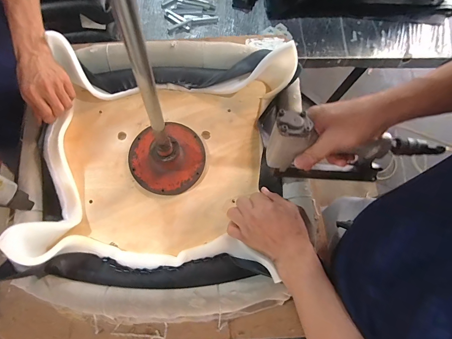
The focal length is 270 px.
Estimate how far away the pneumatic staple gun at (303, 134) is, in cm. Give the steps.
Edge pixels: (277, 111), (445, 151)
Actual size ~ 27.8 cm
Size in pixels = sqrt((445 - 277)**2 + (151 - 111)**2) = 173 px
Distance from the camera = focal length * actual size / size in pixels = 270 * 27.8 / 173 = 43.4 cm
